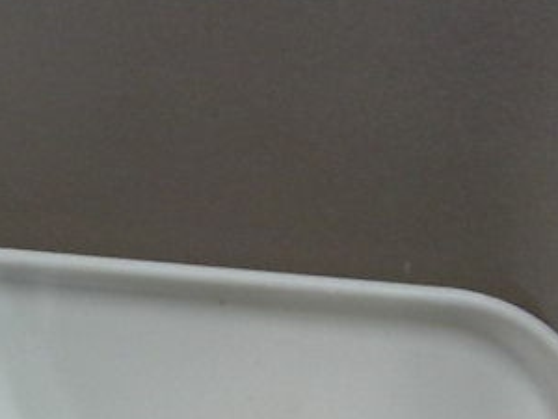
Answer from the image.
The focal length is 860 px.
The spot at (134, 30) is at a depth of 0.20 m.
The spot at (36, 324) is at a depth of 0.20 m.
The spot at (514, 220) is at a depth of 0.19 m.
